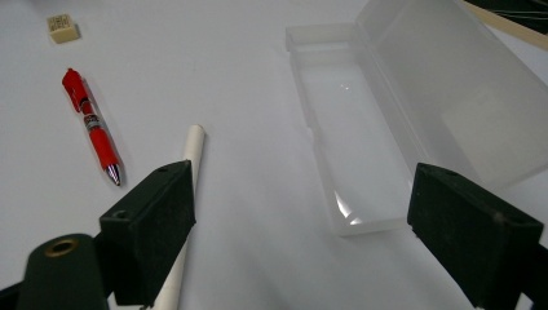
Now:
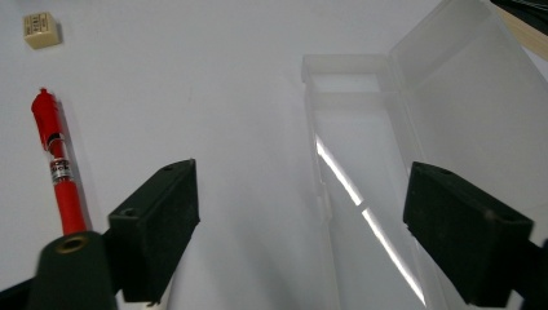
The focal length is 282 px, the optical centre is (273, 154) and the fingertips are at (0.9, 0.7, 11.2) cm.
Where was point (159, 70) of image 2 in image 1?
[165, 51]
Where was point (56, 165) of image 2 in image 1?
[89, 118]
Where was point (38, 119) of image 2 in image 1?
[68, 89]
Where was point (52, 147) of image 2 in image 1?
[83, 107]
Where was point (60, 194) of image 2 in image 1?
[94, 139]
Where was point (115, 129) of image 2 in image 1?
[134, 94]
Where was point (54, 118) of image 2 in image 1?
[82, 87]
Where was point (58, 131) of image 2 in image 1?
[87, 96]
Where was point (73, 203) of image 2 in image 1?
[106, 143]
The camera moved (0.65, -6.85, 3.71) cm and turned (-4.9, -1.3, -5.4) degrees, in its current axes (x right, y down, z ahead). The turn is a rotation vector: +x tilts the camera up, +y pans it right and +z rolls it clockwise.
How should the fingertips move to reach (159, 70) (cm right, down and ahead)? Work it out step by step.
In image 1: (165, 51)
Lens distortion: small
Without the rotation = (165, 51) rotated by (4.9, 1.3, 5.4) degrees = (180, 14)
Parallax in y = 14 - 70 = -56 px
Pixels from centre = 14 - 154 = -140 px
Depth = (focal length * move down - pixels from centre * move ahead) / parallax = (282 * (-6.85) - (-140) * 3.71) / (-56) = (-1931.7 - (-519.4)) / (-56) = -1412.3 / (-56) = 25.2 cm
Right of the camera = (x - centre x) * depth / focal length = (159 - 273) * 25.2 / 282 = -10.2 cm
Down from the camera = (y - centre y) * depth / focal length = (70 - 154) * 25.2 / 282 = -7.5 cm
From the fingertips = (right, down, depth) - fingertips = (-10.2, -7.5, 25.2) - (0.9, 0.7, 11.2) = (-11.1, -8.2, 14.0) cm
Between the fingers? no
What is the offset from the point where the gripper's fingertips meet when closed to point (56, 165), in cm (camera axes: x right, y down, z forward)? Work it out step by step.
In image 1: (89, 118)
Lens distortion: small
Without the rotation = (89, 118) rotated by (4.9, 1.3, 5.4) degrees = (100, 77)
Parallax in y = 77 - 165 = -88 px
Pixels from centre = 77 - 154 = -77 px
Depth = (focal length * move down - pixels from centre * move ahead) / parallax = (282 * (-6.85) - (-77) * 3.71) / (-88) = (-1931.7 - (-285.67)) / (-88) = -1646.03 / (-88) = 18.7 cm
Right of the camera ≈ -14.6 cm
Down from the camera ≈ 0.7 cm
From the fingertips = (right, down, depth) - fingertips = (-14.6, 0.7, 18.7) - (0.9, 0.7, 11.2) = (-15.5, 0.0, 7.5) cm
Between the fingers? no
